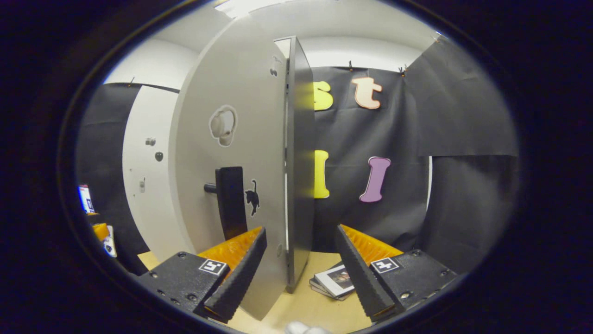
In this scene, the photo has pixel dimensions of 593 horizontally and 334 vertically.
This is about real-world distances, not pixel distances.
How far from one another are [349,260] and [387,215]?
0.82 metres

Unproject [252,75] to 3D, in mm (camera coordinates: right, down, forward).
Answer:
(-70, -169, 180)

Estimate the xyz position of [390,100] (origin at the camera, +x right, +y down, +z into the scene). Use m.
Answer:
(0.557, -0.471, 0.663)

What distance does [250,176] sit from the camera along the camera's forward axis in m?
0.20

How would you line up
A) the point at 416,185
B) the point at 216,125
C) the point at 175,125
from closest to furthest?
1. the point at 175,125
2. the point at 216,125
3. the point at 416,185

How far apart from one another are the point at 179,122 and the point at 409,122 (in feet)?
3.21

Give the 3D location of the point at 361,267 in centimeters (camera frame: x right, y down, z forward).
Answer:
(4.2, 7.1, 7.0)

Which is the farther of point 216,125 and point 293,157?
point 293,157

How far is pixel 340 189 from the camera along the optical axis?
0.79 metres

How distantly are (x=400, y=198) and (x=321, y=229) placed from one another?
0.52 meters

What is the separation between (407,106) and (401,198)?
2.072ft

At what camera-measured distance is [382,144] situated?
70.5 centimetres

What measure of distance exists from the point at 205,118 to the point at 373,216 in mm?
900

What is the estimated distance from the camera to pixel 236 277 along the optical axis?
61 millimetres

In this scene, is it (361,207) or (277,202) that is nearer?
(277,202)

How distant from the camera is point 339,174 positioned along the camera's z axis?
2.580 feet

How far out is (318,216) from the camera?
32.72 inches

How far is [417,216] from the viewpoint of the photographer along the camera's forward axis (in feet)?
2.07

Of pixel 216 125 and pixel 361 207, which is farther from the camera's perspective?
pixel 361 207

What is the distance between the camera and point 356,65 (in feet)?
2.29

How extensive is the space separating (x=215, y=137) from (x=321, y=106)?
0.79m

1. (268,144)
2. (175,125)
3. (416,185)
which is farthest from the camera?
(416,185)

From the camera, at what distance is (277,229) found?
29.0 cm
